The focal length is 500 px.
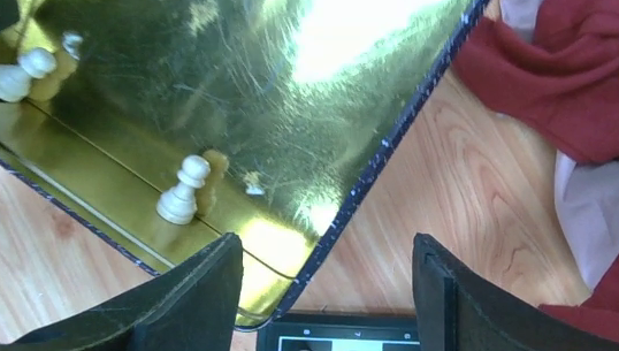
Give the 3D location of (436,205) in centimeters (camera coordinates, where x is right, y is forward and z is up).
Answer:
(8.7, 33.3, -2.1)

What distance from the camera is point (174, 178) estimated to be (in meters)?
0.218

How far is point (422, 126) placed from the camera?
1.112ft

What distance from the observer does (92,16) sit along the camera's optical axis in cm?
22.1

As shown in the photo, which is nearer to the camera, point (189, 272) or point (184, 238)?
point (189, 272)

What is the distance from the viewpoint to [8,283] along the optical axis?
12.68 inches

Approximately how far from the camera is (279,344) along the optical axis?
30.6 centimetres

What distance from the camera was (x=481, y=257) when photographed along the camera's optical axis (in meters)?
0.330

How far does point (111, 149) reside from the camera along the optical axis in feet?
0.730

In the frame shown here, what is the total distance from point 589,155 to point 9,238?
0.364 meters

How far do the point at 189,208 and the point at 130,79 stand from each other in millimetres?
64

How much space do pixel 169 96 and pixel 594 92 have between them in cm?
23.7

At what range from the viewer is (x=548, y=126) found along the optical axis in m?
0.302

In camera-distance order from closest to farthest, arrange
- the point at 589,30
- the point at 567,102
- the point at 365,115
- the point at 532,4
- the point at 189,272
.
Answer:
the point at 189,272, the point at 365,115, the point at 589,30, the point at 567,102, the point at 532,4

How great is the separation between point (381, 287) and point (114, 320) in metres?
0.260

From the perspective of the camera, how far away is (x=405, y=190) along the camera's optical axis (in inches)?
13.13

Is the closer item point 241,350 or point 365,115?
point 365,115

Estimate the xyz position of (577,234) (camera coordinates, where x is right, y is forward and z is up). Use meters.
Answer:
(0.166, 0.294, -0.036)

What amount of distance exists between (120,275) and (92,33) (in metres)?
0.164

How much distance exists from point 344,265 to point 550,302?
14.5cm

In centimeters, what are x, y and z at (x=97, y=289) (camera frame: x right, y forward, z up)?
(-13.4, 32.3, -7.2)

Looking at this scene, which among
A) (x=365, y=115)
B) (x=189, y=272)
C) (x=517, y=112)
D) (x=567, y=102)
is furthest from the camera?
(x=517, y=112)

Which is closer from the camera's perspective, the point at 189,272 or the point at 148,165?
the point at 189,272
